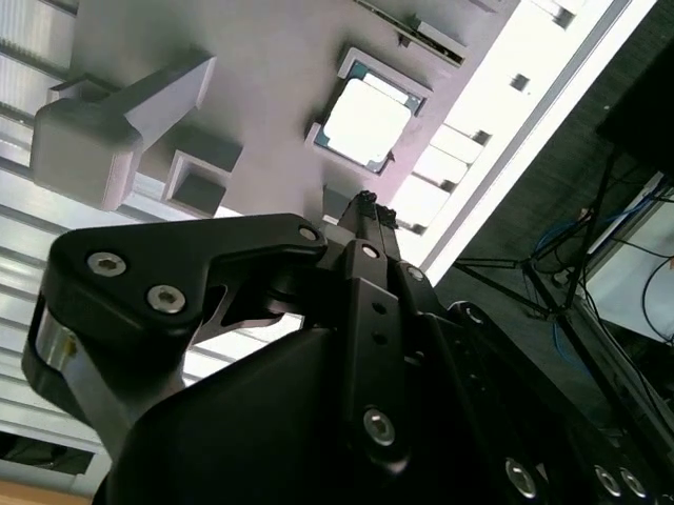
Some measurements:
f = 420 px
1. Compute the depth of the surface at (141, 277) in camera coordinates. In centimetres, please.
7.5
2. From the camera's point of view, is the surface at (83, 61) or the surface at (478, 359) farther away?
surface at (83, 61)
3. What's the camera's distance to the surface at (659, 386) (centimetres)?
164.0
